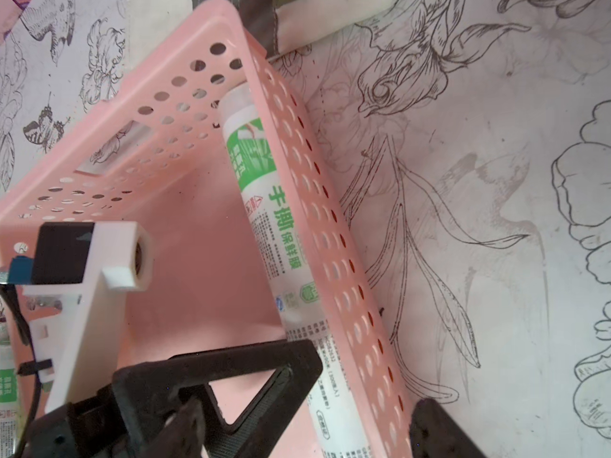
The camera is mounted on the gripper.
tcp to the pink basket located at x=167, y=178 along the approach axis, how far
19.4cm.
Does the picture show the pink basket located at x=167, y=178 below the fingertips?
No.
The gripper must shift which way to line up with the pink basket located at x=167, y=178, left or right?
Left.
